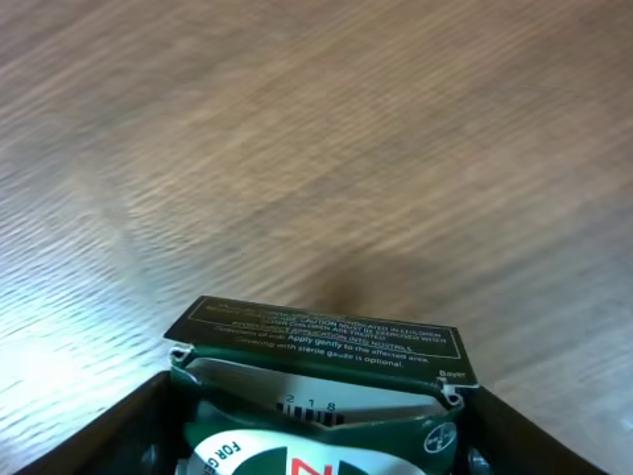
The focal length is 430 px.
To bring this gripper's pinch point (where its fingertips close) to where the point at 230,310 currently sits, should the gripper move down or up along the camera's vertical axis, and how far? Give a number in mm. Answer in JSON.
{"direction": "up", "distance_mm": 18}

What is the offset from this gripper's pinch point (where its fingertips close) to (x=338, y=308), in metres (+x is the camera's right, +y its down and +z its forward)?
(0.006, -0.012, 0.042)

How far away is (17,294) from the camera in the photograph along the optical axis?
0.153 meters

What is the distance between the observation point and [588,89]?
12.9 cm

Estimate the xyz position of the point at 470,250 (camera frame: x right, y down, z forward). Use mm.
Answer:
(47, 4, 131)

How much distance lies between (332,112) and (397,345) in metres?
0.081

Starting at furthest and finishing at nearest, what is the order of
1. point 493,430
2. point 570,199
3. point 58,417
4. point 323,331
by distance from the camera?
point 58,417, point 570,199, point 323,331, point 493,430

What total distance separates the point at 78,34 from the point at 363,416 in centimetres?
16.2

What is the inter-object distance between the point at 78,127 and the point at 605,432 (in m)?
0.198

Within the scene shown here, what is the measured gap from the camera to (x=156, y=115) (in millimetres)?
148

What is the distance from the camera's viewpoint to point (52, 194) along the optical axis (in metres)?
0.153

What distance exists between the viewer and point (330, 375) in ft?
0.248

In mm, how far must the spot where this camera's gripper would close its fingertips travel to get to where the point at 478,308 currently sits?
61

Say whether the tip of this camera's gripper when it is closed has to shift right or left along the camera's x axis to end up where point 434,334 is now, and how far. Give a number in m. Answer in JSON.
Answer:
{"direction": "right", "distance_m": 0.025}

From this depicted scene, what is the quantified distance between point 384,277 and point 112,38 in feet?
0.417

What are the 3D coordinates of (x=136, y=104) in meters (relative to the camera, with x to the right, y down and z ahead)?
(-0.063, -0.046, 0.149)

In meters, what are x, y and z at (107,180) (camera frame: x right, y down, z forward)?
(-0.073, -0.020, 0.150)

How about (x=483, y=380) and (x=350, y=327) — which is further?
(x=483, y=380)

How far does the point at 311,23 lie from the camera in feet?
0.463

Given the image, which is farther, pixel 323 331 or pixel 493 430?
pixel 323 331

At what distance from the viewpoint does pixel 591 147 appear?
0.419ft

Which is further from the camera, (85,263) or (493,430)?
(85,263)

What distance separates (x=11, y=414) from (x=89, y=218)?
0.247 feet

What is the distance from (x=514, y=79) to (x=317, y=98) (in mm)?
62

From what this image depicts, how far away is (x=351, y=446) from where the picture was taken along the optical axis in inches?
2.90

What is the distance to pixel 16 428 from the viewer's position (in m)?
0.151

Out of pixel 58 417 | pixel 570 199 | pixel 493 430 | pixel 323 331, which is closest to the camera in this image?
pixel 493 430
